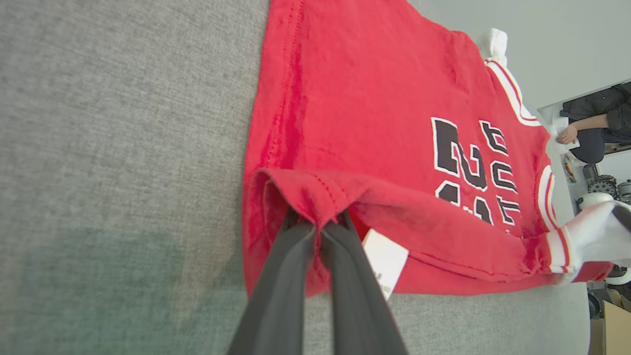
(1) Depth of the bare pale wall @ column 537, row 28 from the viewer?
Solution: About 66.9 centimetres
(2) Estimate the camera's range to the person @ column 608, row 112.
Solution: About 177.1 centimetres
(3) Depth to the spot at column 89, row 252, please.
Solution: About 7.9 centimetres
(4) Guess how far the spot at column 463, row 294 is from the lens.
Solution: About 19.3 centimetres
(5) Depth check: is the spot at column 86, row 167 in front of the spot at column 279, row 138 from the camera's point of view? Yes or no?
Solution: Yes
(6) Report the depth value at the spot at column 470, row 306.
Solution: About 19.8 centimetres
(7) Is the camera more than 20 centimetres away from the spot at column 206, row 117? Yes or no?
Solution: No
